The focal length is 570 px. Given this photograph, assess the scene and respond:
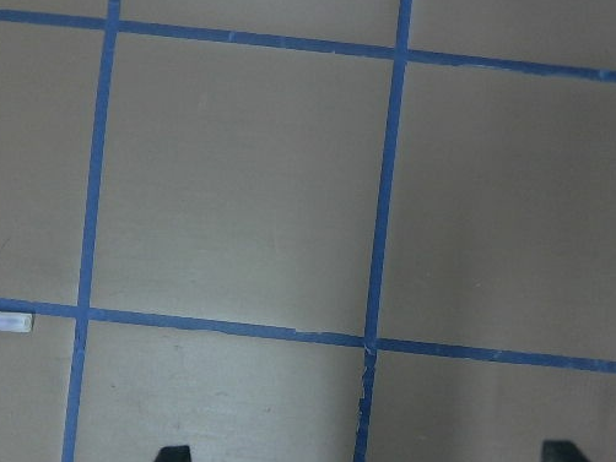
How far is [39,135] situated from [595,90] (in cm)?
46.4

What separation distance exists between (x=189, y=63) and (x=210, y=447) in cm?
32.2

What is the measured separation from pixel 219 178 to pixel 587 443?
0.38 meters

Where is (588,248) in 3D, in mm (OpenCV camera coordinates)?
(233, 14, 466)

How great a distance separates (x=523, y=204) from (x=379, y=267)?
0.13 m

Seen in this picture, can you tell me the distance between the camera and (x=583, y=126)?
468 millimetres

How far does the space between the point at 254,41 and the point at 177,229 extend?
170mm

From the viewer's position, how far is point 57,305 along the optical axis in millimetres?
478

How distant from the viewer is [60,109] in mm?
481

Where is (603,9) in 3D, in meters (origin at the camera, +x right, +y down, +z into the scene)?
(0.245, -0.184, 0.470)

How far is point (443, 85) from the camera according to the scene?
47.2 centimetres

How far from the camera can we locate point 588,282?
46.6 cm

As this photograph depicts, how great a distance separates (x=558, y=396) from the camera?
0.46 meters

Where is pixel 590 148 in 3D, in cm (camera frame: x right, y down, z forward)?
(23.5, -6.8, 46.8)

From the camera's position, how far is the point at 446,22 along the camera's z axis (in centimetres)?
47.3

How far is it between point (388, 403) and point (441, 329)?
7.6 cm

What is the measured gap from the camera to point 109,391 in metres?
0.47

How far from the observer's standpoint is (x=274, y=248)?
18.64 inches
